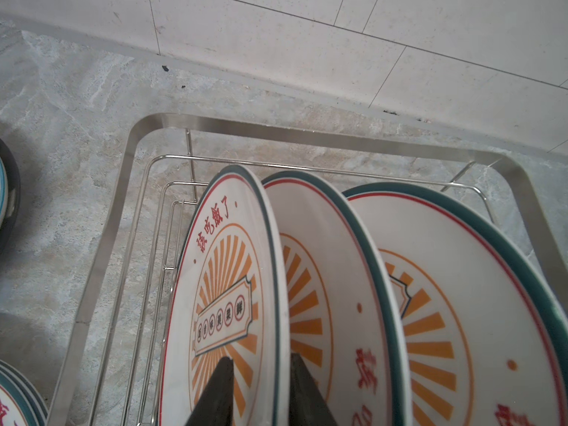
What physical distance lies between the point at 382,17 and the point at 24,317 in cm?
47.5

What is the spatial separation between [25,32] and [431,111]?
0.591 m

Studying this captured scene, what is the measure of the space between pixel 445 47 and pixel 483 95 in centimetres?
10.2

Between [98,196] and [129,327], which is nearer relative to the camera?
[129,327]

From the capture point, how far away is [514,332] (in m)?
0.098

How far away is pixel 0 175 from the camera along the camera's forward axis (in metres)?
0.197

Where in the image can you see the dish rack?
[297,136]

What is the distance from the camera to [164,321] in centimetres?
21.3

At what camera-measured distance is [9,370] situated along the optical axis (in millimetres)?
149

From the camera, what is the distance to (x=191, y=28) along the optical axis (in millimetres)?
344

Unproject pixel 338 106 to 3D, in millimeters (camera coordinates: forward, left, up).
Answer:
(400, -78, 149)

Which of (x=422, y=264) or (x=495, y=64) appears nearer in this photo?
(x=422, y=264)

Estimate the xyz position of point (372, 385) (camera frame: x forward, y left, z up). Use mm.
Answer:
(76, -26, -48)

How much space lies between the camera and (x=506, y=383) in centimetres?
9.8

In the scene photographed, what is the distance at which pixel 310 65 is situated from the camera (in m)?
0.380

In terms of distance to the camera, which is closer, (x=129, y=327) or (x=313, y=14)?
(x=129, y=327)

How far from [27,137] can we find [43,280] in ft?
0.527

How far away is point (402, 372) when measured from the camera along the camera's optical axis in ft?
0.222
